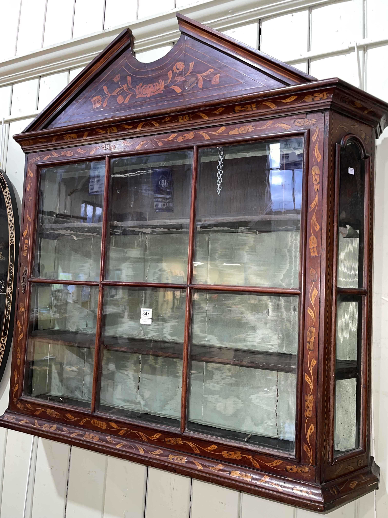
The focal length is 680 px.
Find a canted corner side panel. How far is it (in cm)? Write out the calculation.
Pixel: (357, 456)
Edge pixels: (336, 489), (347, 116)
Apparent size = √((347 − 336)² + (489 − 116)²) = 373 px
Physical size ≈ 80.2 cm
Depth = focal length × physical size / apparent size = 680 × 80.2 / 373 = 146.2 cm
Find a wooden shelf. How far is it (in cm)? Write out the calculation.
Pixel: (176, 350)
Edge pixels: (31, 335), (296, 364)
Apparent size = √((296 − 31)² + (364 − 335)²) = 267 px
Physical size ≈ 61.8 cm
Depth = focal length × physical size / apparent size = 680 × 61.8 / 267 = 157.4 cm
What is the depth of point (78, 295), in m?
1.772
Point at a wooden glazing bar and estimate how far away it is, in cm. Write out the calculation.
Pixel: (189, 295)
Edge pixels: (182, 431), (195, 145)
Apparent size = √((195 − 182)² + (431 − 145)²) = 286 px
Physical size ≈ 66.2 cm
Depth = focal length × physical size / apparent size = 680 × 66.2 / 286 = 157.4 cm
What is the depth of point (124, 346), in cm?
170.6
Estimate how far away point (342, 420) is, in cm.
148.3
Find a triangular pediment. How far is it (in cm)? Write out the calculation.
Pixel: (165, 78)
Edge pixels: (26, 128), (310, 76)
Apparent size = √((310 − 26)² + (128 − 76)²) = 289 px
Physical size ≈ 70.1 cm
Depth = focal length × physical size / apparent size = 680 × 70.1 / 289 = 164.9 cm
